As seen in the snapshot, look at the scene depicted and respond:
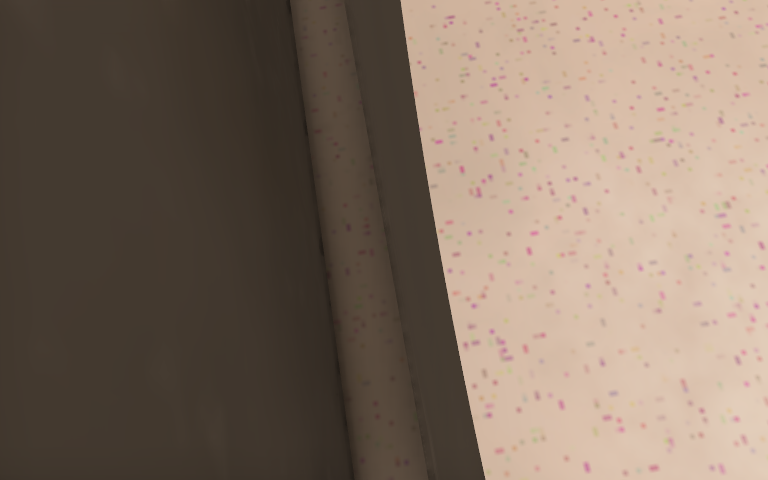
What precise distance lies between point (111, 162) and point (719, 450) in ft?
2.706

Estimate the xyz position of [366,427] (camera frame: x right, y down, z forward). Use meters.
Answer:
(-0.025, 0.265, 0.765)

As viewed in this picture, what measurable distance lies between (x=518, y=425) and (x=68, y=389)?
69.3 cm

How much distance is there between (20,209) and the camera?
150mm

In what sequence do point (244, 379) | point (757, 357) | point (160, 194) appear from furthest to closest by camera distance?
point (757, 357)
point (244, 379)
point (160, 194)

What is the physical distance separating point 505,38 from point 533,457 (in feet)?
2.272

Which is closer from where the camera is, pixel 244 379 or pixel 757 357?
pixel 244 379

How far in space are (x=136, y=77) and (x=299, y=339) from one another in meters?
0.328

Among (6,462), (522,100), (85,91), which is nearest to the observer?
(6,462)

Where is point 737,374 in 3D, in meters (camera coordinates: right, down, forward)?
(0.496, 0.189, 0.759)

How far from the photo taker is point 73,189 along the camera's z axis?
0.584 ft

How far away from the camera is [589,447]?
0.740 metres

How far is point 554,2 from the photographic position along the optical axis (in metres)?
0.981

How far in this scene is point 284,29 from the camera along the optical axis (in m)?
0.849

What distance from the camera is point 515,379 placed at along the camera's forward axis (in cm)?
77.4

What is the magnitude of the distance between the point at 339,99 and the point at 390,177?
913 millimetres

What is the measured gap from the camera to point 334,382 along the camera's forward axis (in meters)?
0.714

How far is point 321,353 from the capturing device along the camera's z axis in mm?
647

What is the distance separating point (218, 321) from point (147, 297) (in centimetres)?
8.3

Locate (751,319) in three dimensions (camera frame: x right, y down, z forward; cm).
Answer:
(53.1, 11.5, 78.2)

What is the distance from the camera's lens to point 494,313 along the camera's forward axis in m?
0.806
